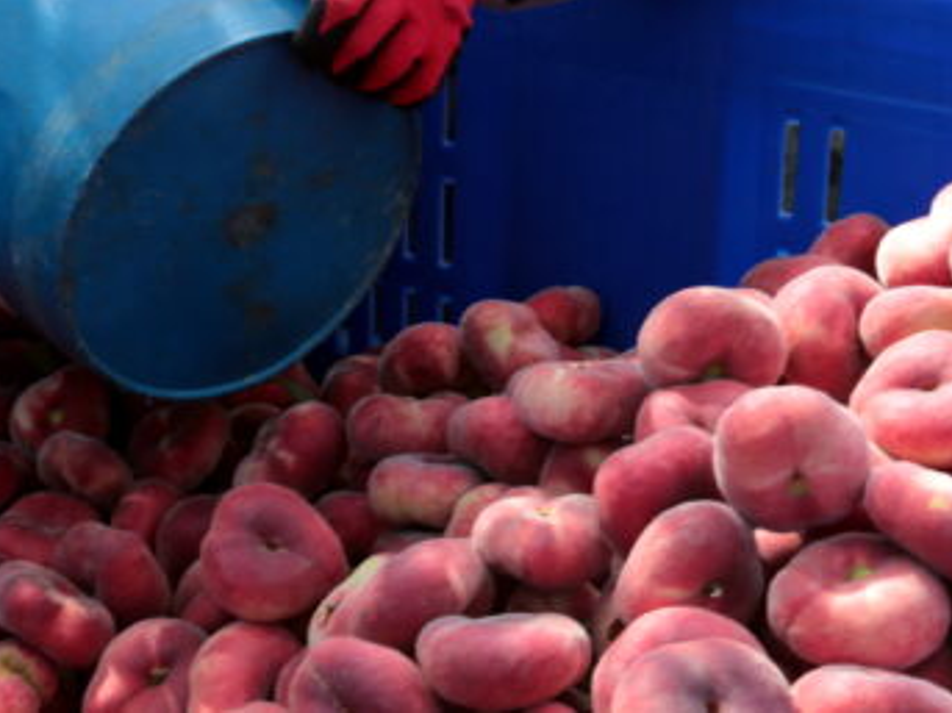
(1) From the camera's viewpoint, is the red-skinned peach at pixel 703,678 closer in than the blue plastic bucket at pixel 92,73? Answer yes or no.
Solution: Yes.
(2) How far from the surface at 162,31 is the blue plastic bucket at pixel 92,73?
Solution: 46 millimetres.
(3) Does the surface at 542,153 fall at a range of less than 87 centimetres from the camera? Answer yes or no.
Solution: No.
